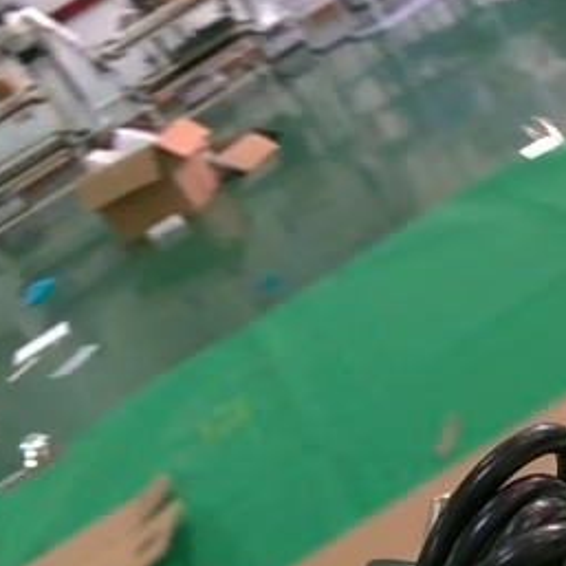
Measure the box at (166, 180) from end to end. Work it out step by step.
Actual size: about 61.7 cm
Edge pixels: (104, 217), (209, 156)
Apparent size = sqrt((209 - 104)^2 + (217 - 156)^2) = 121 px
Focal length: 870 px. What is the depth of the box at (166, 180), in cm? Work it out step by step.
Distance from the camera = focal length * actual size / apparent size = 870 * 61.7 / 121 = 443.6 cm
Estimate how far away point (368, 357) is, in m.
0.677
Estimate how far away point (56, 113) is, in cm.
656.4
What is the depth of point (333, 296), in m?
0.810
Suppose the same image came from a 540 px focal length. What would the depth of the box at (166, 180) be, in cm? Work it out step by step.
Distance from the camera = focal length * actual size / apparent size = 540 * 61.7 / 121 = 275.4 cm
